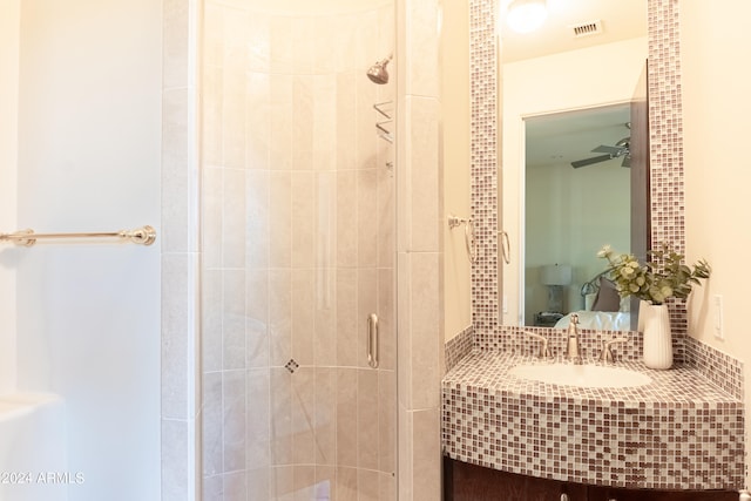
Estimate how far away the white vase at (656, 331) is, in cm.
158.7
